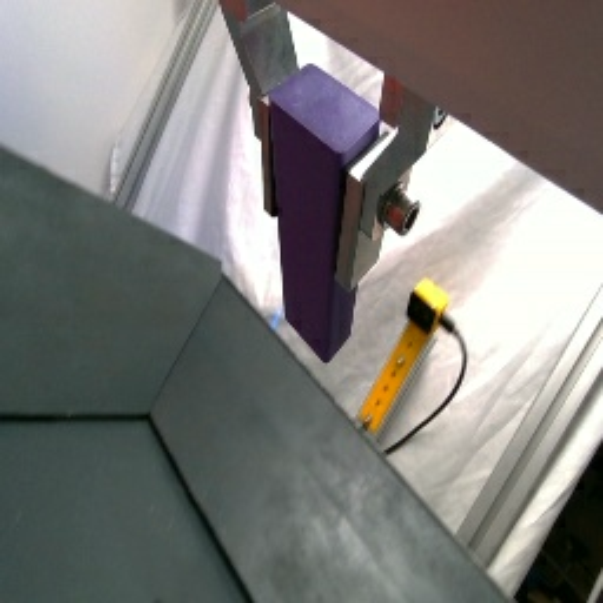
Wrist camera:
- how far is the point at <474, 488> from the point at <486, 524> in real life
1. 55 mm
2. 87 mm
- 1.
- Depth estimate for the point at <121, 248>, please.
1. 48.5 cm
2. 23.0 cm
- 1.
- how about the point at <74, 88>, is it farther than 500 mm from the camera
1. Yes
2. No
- 1.
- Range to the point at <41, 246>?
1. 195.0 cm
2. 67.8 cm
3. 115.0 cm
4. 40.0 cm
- 4.
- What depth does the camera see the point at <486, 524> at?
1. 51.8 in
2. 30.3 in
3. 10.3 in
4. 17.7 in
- 4.
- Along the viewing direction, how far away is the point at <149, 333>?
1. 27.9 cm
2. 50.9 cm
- 2.
